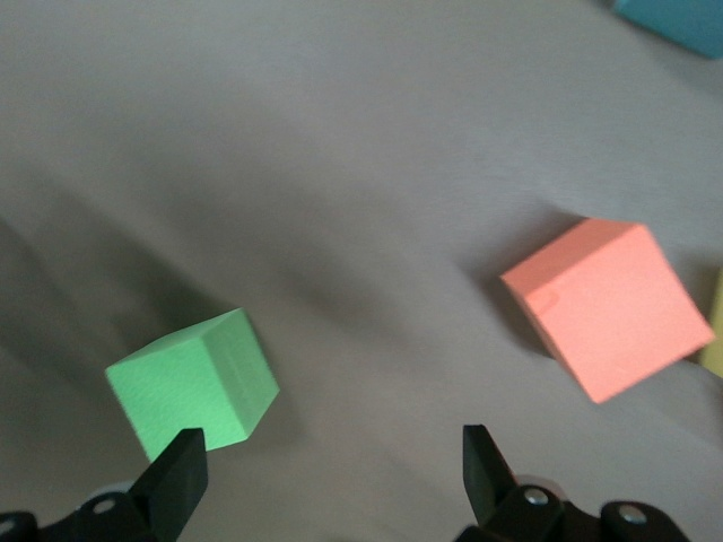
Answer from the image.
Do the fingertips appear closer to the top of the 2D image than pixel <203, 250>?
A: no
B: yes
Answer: A: no
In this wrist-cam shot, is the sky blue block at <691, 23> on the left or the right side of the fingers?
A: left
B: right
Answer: B: right
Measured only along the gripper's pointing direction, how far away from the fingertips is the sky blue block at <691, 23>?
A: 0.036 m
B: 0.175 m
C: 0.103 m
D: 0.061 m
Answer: D: 0.061 m
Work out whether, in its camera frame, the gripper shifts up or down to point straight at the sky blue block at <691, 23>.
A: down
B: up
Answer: B: up
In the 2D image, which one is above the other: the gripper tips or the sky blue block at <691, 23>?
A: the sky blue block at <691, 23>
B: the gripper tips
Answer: A: the sky blue block at <691, 23>
